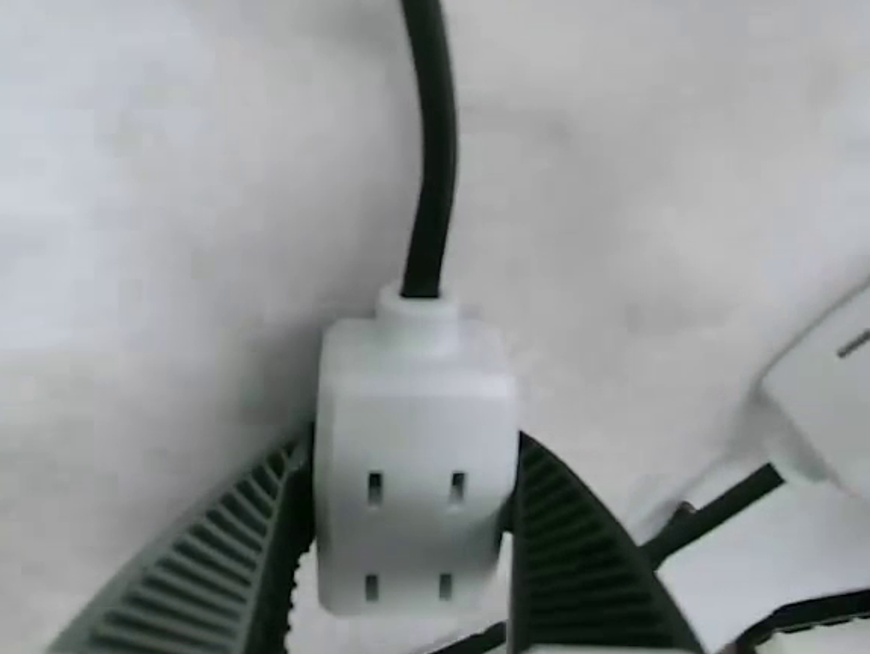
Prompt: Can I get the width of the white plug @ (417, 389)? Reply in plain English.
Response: The white plug @ (417, 389): about 1.1 in.

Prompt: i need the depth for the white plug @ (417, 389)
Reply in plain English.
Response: 3.6 in.

